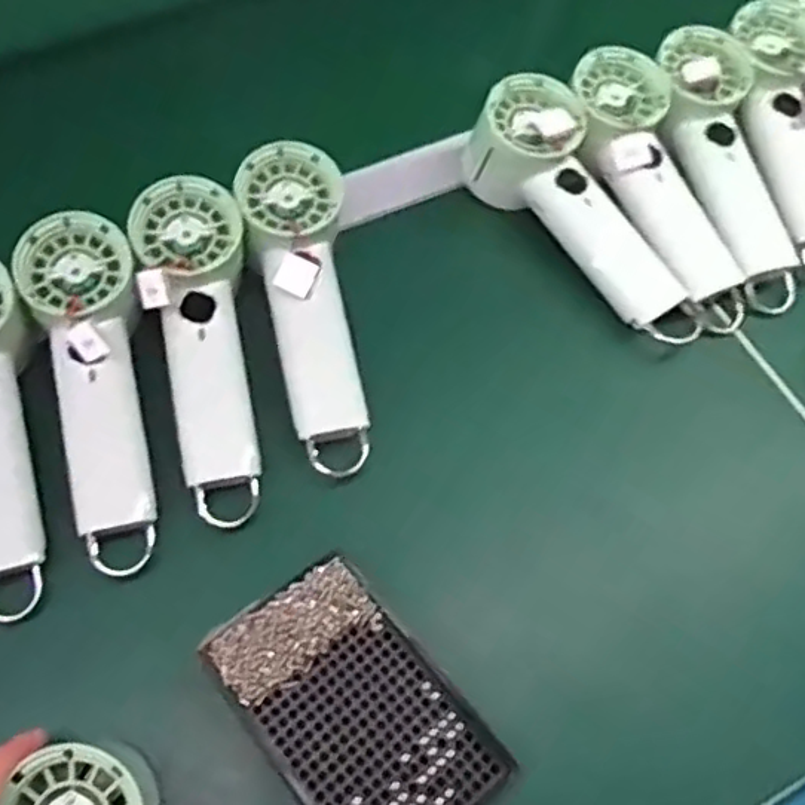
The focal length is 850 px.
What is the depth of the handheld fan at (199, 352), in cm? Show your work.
Opposite edges: (177, 174), (245, 525)
True size ≈ 20.4 cm
Size in the image = √((245 − 177)² + (525 − 174)²) = 358 px
Depth = focal length × true size / size in the image = 850 × 20.4 / 358 = 48.4 cm
